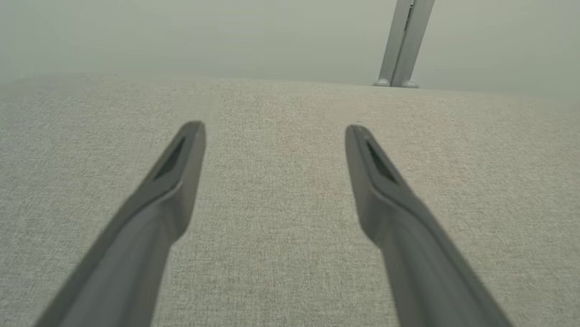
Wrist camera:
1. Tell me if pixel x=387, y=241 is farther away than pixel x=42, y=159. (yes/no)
No
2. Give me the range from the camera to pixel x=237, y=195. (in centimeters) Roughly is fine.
It's 27 cm away.
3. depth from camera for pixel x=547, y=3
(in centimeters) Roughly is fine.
67 cm or so.
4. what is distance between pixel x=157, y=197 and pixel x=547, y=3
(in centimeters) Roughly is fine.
Approximately 86 cm.
